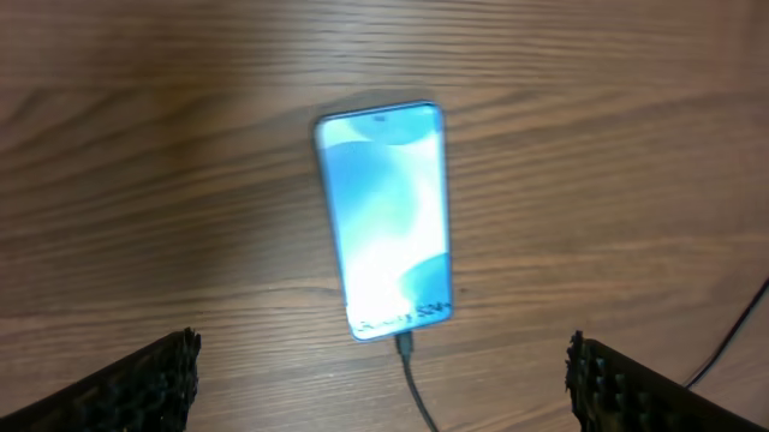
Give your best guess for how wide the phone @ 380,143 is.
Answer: Approximately 7.5 centimeters.
